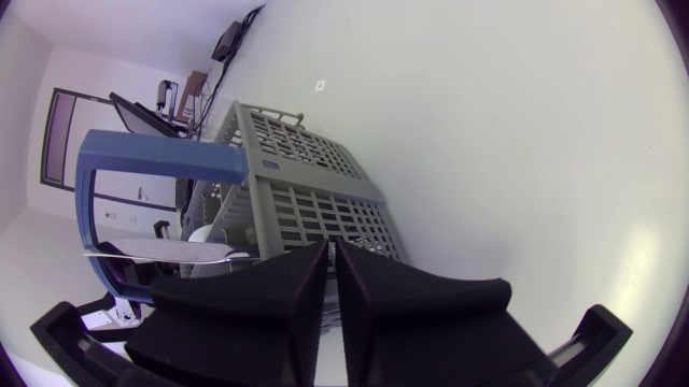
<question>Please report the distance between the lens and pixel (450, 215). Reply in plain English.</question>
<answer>The camera is 153 mm from pixel (450, 215).</answer>
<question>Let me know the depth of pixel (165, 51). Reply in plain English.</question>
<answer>1290 mm from the camera.</answer>
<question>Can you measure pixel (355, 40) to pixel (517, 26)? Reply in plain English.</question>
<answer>Best guess: 190 mm.</answer>
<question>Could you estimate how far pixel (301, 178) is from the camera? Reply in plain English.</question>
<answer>The camera is 134 mm from pixel (301, 178).</answer>
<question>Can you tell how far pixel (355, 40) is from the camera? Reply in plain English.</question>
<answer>Pixel (355, 40) sits about 262 mm away.</answer>
